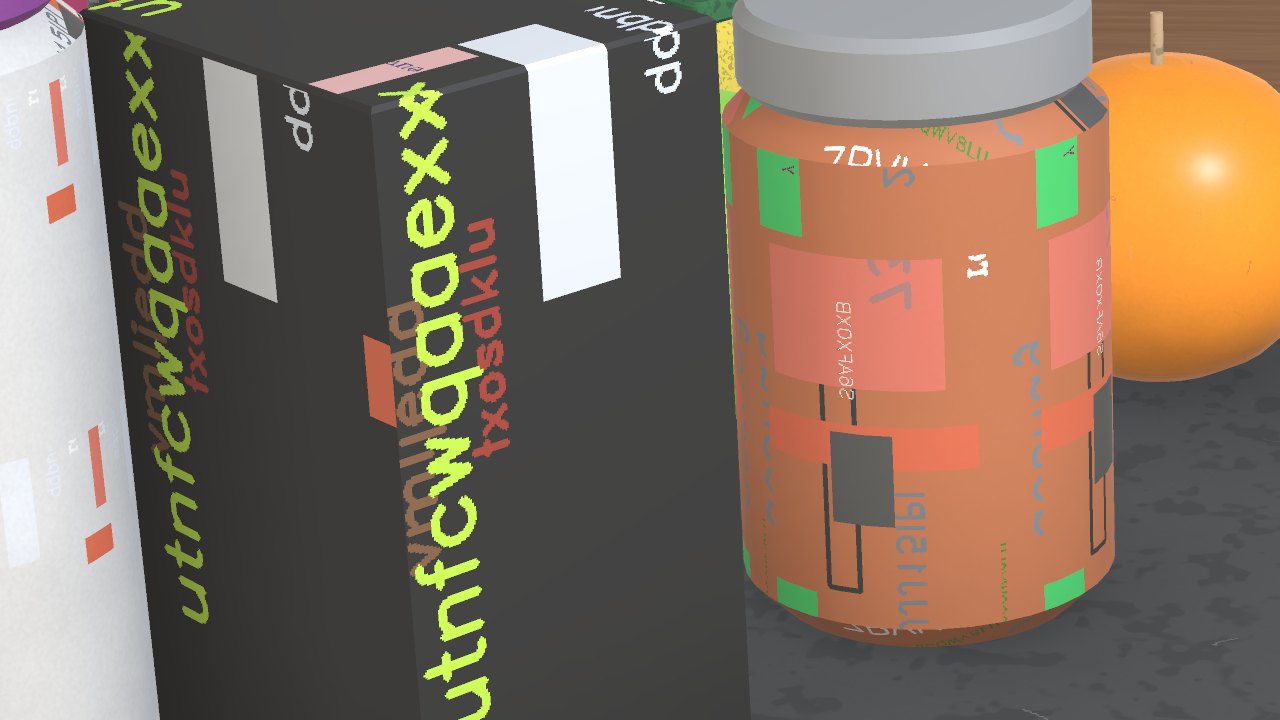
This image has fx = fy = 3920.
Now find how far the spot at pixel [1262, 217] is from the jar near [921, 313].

about 12.9 centimetres

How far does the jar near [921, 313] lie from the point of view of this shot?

about 64.0 centimetres

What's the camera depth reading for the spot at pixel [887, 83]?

about 62.9 centimetres

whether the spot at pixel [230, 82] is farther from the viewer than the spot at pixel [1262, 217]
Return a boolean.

false

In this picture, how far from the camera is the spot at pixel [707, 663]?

about 61.3 centimetres

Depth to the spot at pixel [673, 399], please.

about 59.5 centimetres

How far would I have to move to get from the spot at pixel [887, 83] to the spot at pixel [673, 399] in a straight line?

about 7.0 centimetres

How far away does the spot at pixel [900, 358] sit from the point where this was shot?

about 64.3 centimetres

